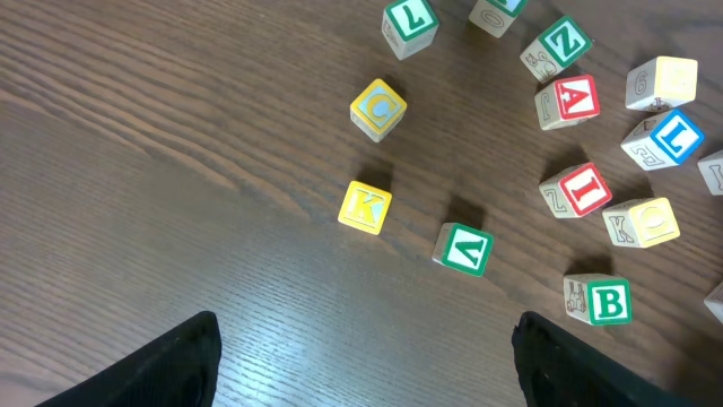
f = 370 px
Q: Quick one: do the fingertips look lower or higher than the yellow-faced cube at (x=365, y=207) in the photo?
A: Lower.
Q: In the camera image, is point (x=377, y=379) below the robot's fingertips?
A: Yes.
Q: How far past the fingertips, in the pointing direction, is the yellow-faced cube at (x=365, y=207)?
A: 153 mm.
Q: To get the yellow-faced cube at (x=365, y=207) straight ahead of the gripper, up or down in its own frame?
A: Down.
